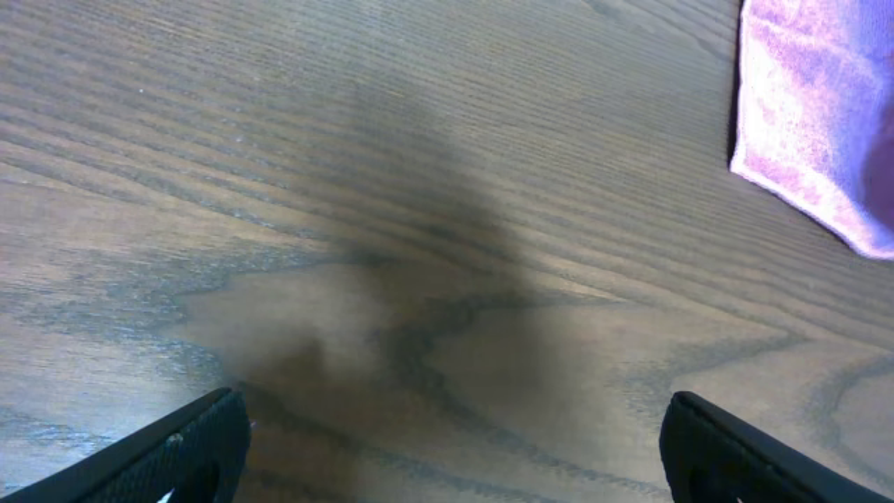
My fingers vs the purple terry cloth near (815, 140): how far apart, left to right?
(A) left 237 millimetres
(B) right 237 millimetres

(B)

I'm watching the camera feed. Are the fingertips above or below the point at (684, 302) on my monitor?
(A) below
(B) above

(A)

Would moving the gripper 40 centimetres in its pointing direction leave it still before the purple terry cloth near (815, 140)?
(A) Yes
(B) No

(B)

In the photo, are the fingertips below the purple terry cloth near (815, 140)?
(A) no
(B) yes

(B)

